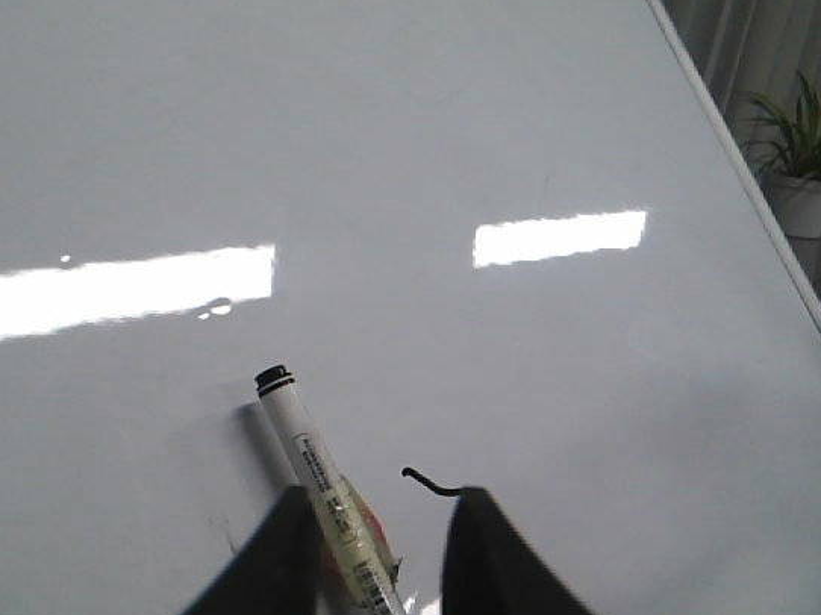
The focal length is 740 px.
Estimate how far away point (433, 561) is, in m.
0.315
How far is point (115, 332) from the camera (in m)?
0.279
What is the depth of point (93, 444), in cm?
25.9
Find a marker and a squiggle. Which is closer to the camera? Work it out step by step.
Marker: pixel (332, 508), depth: about 27.8 cm
Squiggle: pixel (424, 479), depth: about 32.9 cm
Depths: 27.8 < 32.9
Closer to the camera: marker
